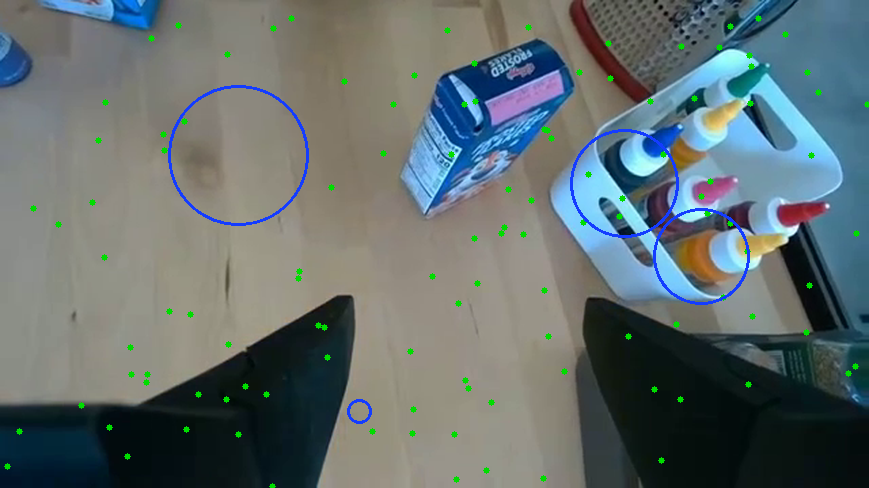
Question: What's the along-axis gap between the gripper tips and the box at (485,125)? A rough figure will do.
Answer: 0.14 m

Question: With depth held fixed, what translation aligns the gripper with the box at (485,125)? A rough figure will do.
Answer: right 0.02 m / up 0.03 m

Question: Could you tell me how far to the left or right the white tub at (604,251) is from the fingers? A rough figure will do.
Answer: right 0.12 m

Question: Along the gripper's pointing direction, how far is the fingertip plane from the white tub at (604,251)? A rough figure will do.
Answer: 0.22 m

